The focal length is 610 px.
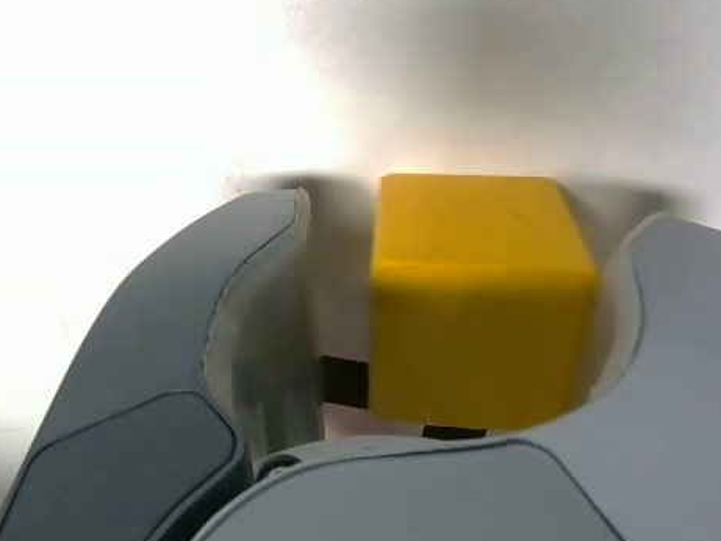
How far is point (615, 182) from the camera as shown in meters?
0.142

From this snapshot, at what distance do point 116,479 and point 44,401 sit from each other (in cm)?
15.7

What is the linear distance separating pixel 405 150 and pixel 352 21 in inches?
1.23

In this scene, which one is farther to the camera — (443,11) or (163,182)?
(163,182)

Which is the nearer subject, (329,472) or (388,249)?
(329,472)

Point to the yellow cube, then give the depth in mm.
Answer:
[479, 291], 106 mm

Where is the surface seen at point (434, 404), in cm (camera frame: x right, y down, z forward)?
(1.4, 2.6, 12.0)

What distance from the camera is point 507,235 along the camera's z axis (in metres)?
0.115

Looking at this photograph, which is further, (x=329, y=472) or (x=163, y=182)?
(x=163, y=182)

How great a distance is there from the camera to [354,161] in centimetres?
14.4

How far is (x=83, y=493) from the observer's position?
0.063 m

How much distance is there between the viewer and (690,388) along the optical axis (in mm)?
70

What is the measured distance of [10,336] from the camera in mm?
183

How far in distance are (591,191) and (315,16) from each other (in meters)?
0.073

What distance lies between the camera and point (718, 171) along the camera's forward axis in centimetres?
13.9

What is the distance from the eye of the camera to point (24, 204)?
15.6 cm

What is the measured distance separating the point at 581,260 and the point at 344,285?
6.9cm

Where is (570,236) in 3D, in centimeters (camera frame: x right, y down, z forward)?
(3.8, -0.6, 11.5)
